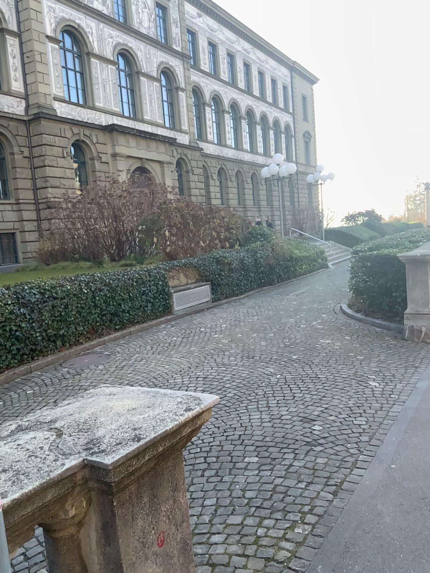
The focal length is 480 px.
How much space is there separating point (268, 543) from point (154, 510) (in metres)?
1.40

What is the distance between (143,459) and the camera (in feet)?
4.35

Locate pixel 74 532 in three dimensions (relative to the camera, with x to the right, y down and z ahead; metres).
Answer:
(-0.39, 0.70, 1.32)

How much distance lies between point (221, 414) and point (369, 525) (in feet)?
7.33

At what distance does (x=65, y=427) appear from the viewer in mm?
1327

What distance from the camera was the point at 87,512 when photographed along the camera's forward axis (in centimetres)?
130

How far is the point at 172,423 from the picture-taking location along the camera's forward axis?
1.38 meters

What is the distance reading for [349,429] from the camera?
4.02 metres

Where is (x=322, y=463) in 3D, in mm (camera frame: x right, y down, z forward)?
(784, 1324, 3455)

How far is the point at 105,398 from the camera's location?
158cm

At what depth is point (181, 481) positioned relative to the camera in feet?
5.09

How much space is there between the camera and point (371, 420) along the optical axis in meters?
4.16

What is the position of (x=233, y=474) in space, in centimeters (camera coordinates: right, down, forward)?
(14, 140, 343)

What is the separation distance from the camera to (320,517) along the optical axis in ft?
9.09
